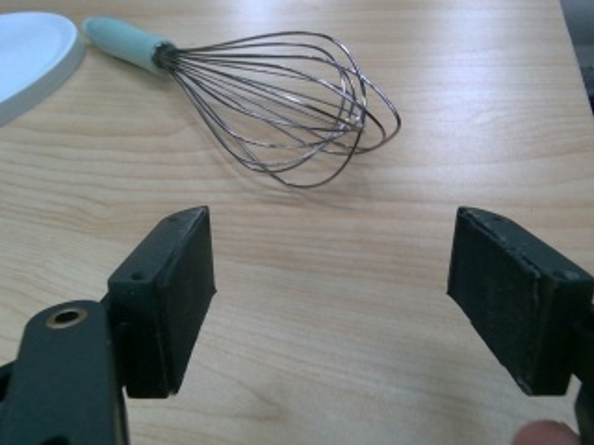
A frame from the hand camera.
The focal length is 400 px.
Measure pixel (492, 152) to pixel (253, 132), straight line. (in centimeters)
about 11.8 centimeters
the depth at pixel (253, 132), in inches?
about 8.4 inches
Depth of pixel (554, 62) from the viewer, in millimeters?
about 218 millimeters
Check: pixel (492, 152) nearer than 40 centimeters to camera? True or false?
true
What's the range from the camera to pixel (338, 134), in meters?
about 0.197 meters
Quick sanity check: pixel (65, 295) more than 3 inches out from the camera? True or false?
true
